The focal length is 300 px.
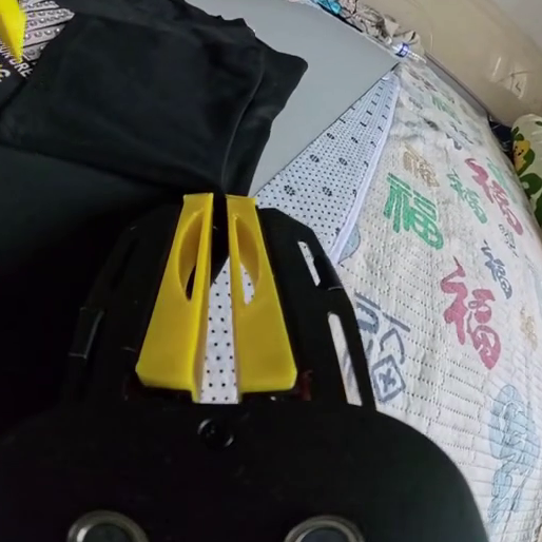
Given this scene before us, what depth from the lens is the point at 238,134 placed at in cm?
22.0

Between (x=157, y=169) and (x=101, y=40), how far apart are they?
19.7 cm

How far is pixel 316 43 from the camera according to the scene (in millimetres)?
532

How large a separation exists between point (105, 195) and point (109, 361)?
13.0 cm

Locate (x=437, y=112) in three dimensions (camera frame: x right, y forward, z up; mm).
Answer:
(547, 780, 461)

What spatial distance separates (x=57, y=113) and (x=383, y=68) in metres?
0.888

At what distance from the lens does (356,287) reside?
0.239 m

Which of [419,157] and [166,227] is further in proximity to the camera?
[419,157]

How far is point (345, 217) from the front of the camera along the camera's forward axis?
0.863ft

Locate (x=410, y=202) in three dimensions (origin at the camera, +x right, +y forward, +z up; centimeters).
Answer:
(17.8, 35.0, 7.8)

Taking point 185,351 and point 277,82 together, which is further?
point 277,82

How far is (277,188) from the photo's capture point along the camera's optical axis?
0.783 ft

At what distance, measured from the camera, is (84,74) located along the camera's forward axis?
18.0 cm

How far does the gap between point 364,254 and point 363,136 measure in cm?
19.9

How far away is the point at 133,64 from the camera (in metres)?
0.213

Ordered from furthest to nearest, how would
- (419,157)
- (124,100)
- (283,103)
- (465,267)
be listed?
(419,157), (465,267), (283,103), (124,100)

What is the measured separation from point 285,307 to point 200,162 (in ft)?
0.469

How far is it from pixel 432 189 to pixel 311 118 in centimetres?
22.4

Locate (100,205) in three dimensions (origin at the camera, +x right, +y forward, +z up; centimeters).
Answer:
(-9.9, 15.2, 3.6)

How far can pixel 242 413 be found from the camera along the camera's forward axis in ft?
0.179

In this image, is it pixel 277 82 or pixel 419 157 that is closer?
pixel 277 82

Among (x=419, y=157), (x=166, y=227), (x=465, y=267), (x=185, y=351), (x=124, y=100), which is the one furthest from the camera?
(x=419, y=157)

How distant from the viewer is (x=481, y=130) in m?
1.062
